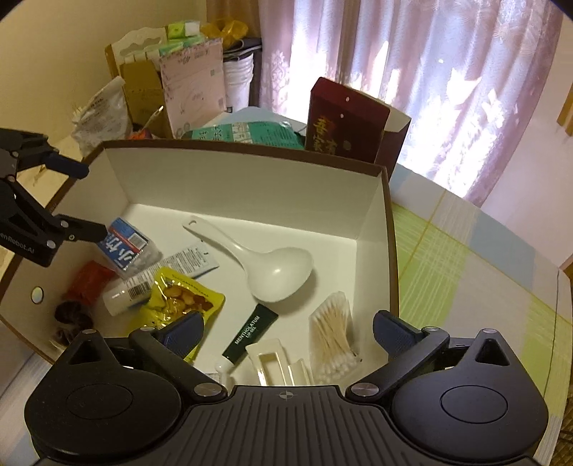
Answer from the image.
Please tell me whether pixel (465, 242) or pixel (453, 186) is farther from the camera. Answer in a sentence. Of pixel (465, 242) and pixel (453, 186), the camera is farther from pixel (453, 186).
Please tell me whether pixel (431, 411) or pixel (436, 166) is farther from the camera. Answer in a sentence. Of pixel (431, 411) and pixel (436, 166), the camera is farther from pixel (436, 166).
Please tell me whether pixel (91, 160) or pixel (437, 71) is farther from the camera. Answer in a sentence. Of pixel (91, 160) and pixel (437, 71), the camera is farther from pixel (437, 71).
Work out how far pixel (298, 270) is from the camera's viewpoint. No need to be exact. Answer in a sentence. The distance between the lens and pixel (298, 270) is 27 cm.
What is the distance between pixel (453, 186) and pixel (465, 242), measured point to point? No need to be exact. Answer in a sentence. In the real scene, pixel (453, 186) and pixel (465, 242) are separated by 110 cm, point to point.
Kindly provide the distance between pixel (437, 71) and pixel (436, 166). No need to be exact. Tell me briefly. Straight-line distance, pixel (437, 71) to pixel (436, 166): 51 cm.
